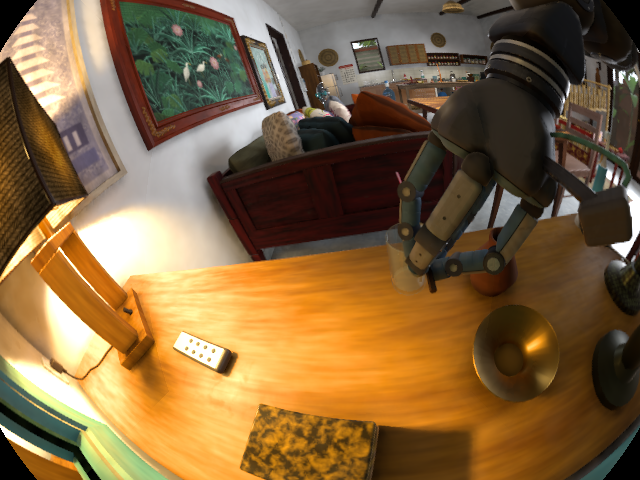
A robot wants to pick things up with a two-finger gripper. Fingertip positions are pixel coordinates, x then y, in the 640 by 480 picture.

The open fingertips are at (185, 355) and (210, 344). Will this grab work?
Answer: No

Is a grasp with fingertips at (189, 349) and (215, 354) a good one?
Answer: No

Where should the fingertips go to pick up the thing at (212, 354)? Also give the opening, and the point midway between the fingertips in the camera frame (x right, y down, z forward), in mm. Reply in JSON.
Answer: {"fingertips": [[193, 367], [210, 337]], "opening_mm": 62, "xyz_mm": [-193, 184, 298]}

